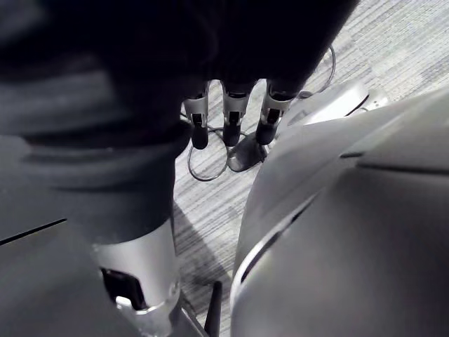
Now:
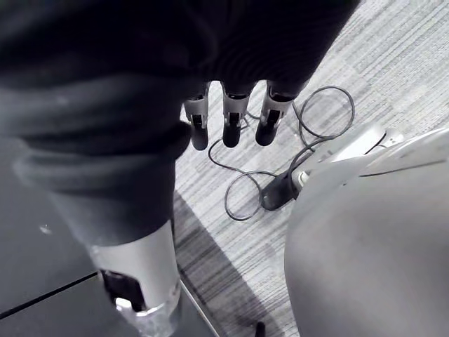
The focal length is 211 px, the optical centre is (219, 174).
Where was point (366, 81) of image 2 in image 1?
[351, 36]
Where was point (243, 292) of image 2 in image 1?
[202, 254]
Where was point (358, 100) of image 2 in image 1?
[340, 57]
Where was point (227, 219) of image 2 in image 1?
[191, 180]
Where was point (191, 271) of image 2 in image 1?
hidden
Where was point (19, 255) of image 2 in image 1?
out of view
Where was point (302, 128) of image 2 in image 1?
hidden
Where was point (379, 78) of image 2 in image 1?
[364, 35]
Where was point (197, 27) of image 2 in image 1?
on the gripper
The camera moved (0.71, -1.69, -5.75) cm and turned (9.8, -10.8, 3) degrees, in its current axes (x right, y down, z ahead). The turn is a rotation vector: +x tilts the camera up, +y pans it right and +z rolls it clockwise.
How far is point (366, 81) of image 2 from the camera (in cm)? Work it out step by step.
Match in image 1: (351, 36)
Lens distortion: small
With the camera's turn undone = (351, 36) rotated by (-9.8, 10.8, -3) degrees = (389, 60)
Shift in x = 389 − 366 = 23 px
Pixels from centre = 389 − 219 = 170 px
Depth = (focal length × move right − pixels from centre × move ahead) ÷ shift = (211 × 0.71 − 170 × (-5.75)) ÷ 23 = (149.81 − (-977.5)) ÷ 23 = 1127.31 ÷ 23 = 49.0 cm
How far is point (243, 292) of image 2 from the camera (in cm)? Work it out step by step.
Match in image 1: (202, 254)
Lens distortion: small
With the camera's turn undone = (202, 254) rotated by (-9.8, 10.8, -3) degrees = (248, 299)
Shift in y = 299 − 292 = 7 px, too small to triangulate
Depth by eye ≈ 56.9 cm
